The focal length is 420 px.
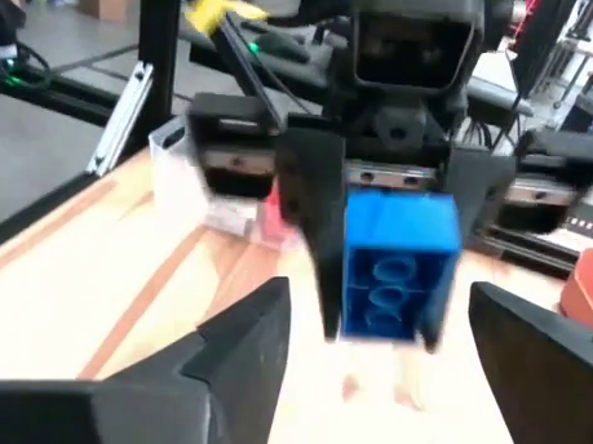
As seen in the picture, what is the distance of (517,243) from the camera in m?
0.585

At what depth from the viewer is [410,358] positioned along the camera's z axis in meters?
0.388

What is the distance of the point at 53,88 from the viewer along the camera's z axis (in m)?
0.632

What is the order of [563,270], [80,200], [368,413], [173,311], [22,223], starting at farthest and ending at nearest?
[563,270] > [80,200] > [22,223] > [173,311] > [368,413]

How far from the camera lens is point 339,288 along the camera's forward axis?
0.149m

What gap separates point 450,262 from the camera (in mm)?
116

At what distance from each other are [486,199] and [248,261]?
1.022 feet

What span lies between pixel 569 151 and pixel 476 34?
0.062m

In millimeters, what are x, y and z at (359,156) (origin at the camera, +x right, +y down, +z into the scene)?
(29, -30, 193)

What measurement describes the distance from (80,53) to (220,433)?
3.387 metres

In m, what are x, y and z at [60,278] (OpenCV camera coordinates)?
(-0.199, 0.048, 0.379)

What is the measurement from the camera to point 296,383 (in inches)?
13.40

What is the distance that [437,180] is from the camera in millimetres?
186

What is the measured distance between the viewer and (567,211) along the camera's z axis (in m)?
0.186

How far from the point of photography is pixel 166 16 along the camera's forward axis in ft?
1.664

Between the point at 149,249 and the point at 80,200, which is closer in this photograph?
the point at 149,249

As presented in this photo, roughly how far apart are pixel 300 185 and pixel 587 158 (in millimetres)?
120

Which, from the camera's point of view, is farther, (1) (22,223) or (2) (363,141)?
(1) (22,223)

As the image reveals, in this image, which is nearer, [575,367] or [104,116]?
[575,367]

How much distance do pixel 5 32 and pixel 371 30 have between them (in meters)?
0.630

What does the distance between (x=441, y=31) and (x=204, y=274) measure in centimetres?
32.7

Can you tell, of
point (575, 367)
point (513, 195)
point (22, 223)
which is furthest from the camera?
point (22, 223)

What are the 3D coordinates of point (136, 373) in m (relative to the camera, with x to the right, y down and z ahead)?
(-0.023, 0.022, 0.064)
